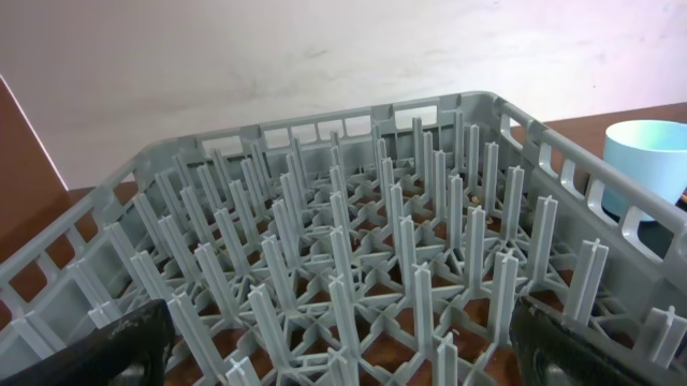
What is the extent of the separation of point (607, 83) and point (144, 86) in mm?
771

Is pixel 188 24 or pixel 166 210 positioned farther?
pixel 188 24

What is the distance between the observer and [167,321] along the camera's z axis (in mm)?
94

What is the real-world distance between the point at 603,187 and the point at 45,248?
0.479 meters

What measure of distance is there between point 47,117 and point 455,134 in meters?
0.683

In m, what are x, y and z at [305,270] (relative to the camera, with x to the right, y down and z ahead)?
(-0.039, 0.077, 0.347)

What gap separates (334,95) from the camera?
584 millimetres

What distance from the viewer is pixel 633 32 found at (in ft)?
1.764

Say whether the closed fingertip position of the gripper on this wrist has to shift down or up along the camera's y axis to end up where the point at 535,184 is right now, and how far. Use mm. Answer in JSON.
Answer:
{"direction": "up", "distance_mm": 43}

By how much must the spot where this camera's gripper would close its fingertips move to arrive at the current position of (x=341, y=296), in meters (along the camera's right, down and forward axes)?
(-0.001, 0.032, 0.127)

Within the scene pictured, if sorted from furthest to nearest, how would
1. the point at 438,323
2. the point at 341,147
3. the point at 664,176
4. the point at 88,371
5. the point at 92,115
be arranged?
the point at 92,115 → the point at 341,147 → the point at 664,176 → the point at 438,323 → the point at 88,371

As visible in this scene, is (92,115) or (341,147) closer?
(341,147)

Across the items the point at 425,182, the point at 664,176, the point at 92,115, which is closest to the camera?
the point at 664,176

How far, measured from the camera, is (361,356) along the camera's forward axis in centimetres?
26.5

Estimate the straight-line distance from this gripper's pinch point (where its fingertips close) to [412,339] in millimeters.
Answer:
191

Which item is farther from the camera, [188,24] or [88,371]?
[188,24]

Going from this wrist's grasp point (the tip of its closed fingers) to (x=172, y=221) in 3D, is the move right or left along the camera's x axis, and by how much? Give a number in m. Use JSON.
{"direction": "left", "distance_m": 0.165}

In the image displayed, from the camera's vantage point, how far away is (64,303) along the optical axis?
12.33 inches

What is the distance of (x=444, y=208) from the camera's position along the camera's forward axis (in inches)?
15.19

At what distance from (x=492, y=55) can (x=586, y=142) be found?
0.194m

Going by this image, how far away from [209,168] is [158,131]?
18.1 centimetres

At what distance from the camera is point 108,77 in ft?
1.862

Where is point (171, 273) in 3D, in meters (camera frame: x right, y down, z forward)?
(-0.189, 0.088, 0.378)

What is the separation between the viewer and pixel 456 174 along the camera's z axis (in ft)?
1.535

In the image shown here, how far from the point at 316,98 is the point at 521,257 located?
406 millimetres

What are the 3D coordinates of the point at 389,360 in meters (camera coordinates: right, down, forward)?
(0.033, 0.125, 0.259)

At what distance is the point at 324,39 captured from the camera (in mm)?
540
